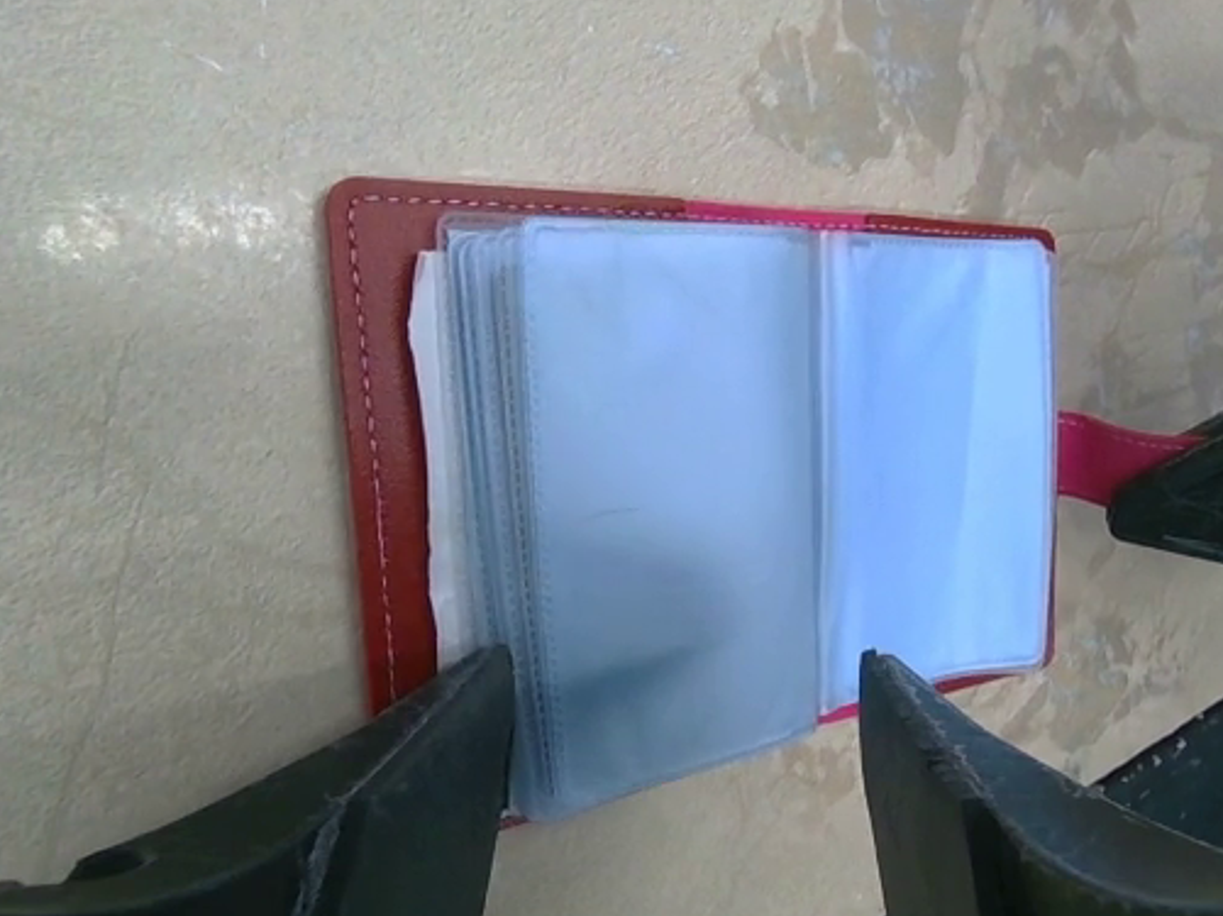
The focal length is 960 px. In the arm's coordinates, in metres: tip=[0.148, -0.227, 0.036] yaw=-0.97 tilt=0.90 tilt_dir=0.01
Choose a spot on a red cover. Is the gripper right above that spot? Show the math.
Red cover: pixel (382, 221)
Spot straight below the gripper: (629, 649)
Offset right in the image ≈ -0.036 m
Offset up in the image ≈ 0.067 m
Image right, in the arm's axes = (cos(yaw), sin(yaw)) = (cos(-0.97), sin(-0.97)) = (0.565, -0.825)
Image up, in the arm's axes = (-sin(yaw), cos(yaw)) = (0.825, 0.565)
Move = offset right · image right + offset up · image up = -0.036 · (0.565, -0.825) + 0.067 · (0.825, 0.565) = (0.035, 0.068) m
New position = tip + move = (0.148, -0.227) + (0.035, 0.068) = (0.183, -0.159) m
Length of the move = √(0.035² + 0.068²) = 0.076 m
Lined up (within 0.02 m)? 0.076 ≥ 0.02, so no
